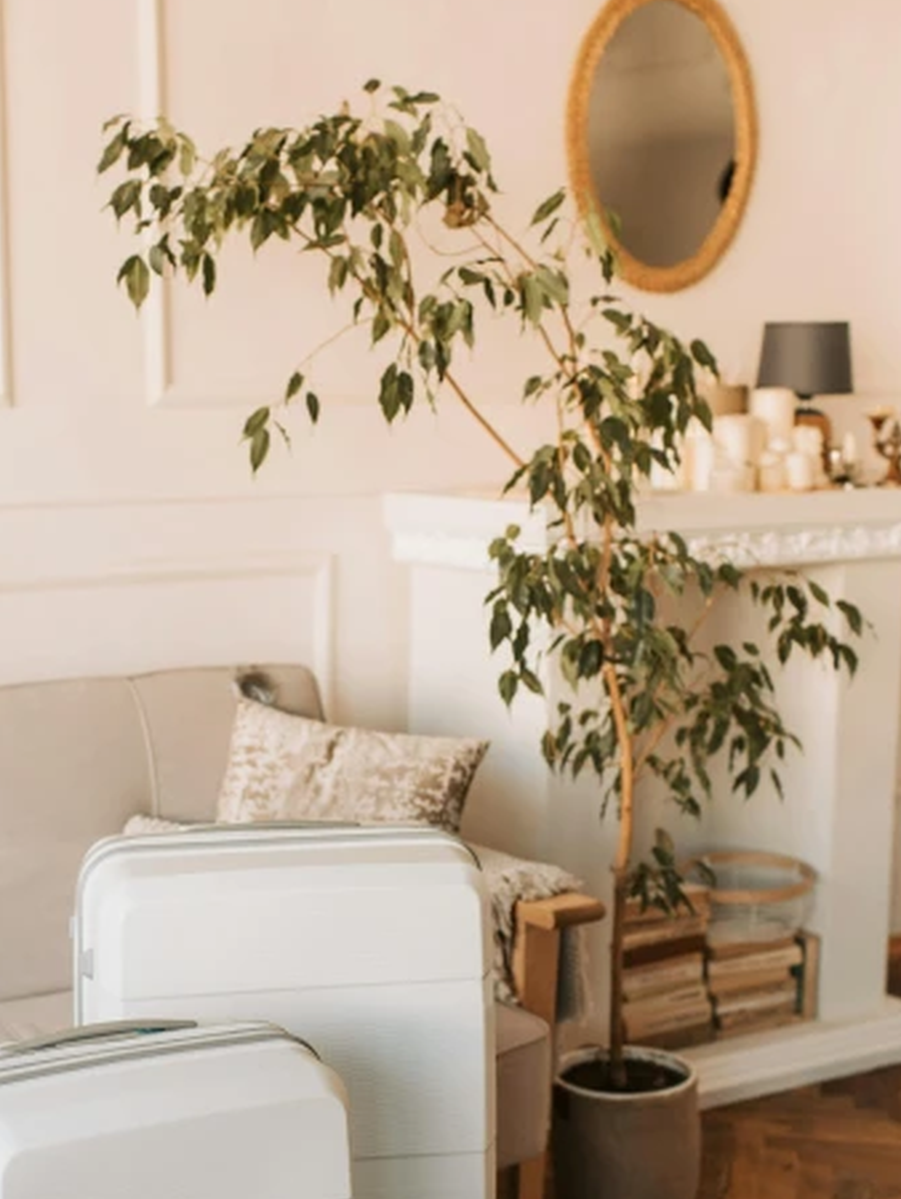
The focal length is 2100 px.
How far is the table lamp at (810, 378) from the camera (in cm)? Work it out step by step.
Opposite edges: (825, 321), (825, 448)
Actual size ≈ 24.7 cm
Size in pixels = 448 - 321 = 127 px
Distance = focal length × actual size / size in pixels = 2100 × 24.7 / 127 = 408.4 cm
